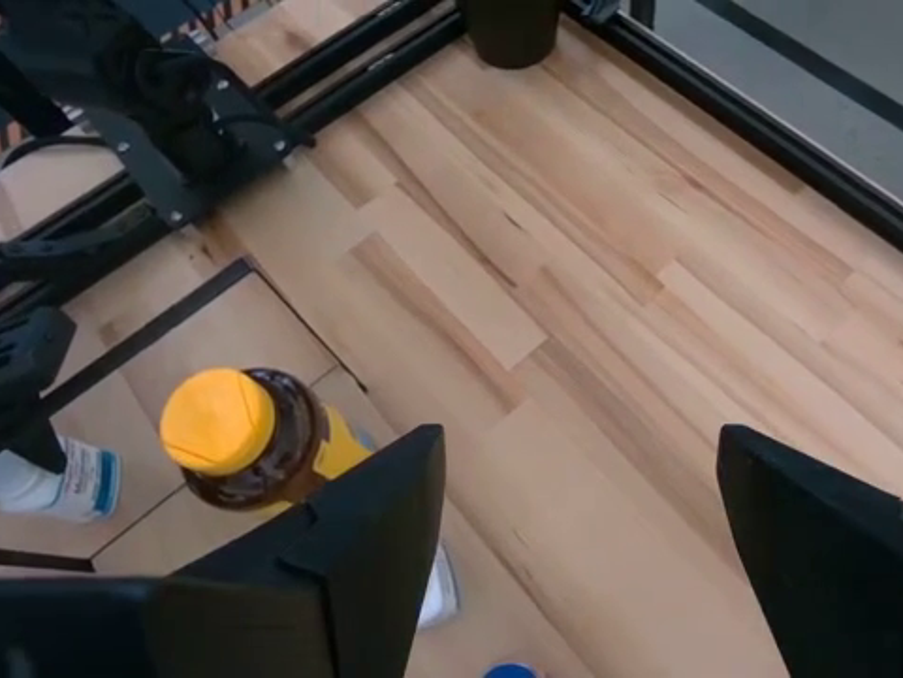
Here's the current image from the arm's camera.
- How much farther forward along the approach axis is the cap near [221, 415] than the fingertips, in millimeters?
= 150
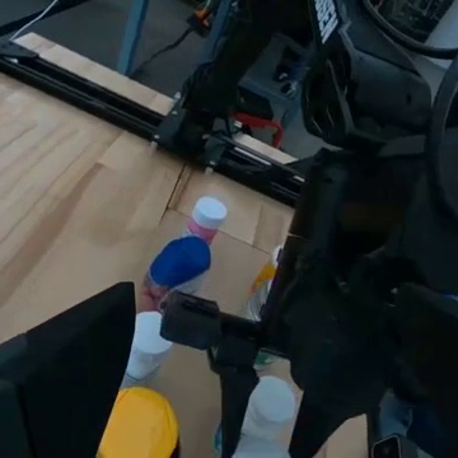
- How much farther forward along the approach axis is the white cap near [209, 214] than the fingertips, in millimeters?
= 361
